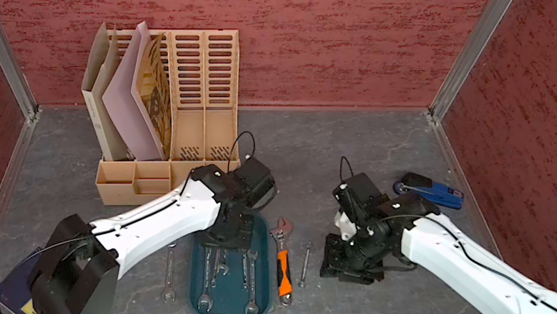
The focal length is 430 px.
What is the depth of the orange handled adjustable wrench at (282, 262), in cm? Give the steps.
True size ≈ 19.3 cm
Edge pixels: (281, 218), (283, 305)
Apparent size = √((283 − 281)² + (305 − 218)²) = 87 px
Distance from the camera = focal length × true size / apparent size = 430 × 19.3 / 87 = 95.4 cm
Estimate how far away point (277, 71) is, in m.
1.17
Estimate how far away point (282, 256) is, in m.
0.94
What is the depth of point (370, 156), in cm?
113.5
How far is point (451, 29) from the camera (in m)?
1.07
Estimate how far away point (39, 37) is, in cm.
108.9
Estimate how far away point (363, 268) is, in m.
0.72
